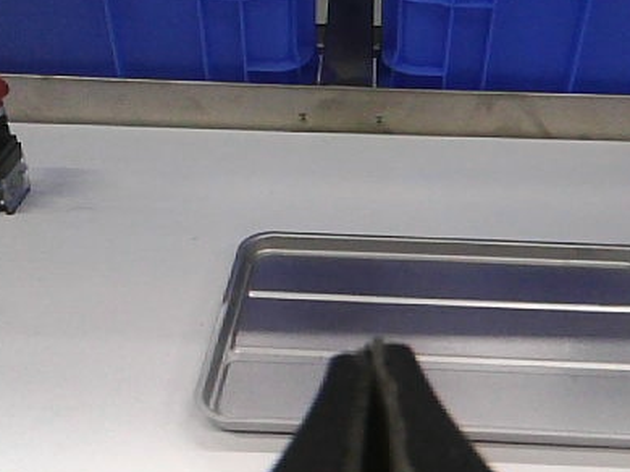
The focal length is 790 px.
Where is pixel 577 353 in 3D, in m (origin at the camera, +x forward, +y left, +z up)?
(0.381, -0.126, -0.056)

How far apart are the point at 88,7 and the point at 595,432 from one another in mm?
429

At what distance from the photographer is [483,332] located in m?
0.396

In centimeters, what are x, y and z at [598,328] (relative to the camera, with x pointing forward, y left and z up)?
(39.7, -14.2, -4.7)

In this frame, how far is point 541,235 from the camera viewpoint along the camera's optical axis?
1.556 ft

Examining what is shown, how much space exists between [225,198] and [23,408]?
194 mm

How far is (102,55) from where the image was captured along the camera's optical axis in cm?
58.4

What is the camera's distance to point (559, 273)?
435 mm

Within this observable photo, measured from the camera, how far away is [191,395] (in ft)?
1.199

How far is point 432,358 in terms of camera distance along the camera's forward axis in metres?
0.380

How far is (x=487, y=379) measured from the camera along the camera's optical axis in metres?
0.367

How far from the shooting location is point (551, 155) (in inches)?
22.07

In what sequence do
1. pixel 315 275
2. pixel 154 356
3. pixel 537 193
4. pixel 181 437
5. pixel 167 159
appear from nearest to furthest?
pixel 181 437
pixel 154 356
pixel 315 275
pixel 537 193
pixel 167 159

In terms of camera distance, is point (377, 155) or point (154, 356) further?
point (377, 155)

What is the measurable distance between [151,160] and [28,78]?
11.9cm

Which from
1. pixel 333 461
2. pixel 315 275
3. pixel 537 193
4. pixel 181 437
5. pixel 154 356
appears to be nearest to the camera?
pixel 333 461

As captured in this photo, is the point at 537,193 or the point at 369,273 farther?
the point at 537,193

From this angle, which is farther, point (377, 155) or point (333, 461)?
point (377, 155)

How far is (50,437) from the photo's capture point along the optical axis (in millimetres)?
346

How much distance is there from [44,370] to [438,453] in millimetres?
327

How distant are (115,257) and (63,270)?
2.8 centimetres

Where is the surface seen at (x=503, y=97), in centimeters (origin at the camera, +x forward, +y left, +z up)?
(56.9, -13.7, 10.1)

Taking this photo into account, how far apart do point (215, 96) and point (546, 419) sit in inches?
13.65
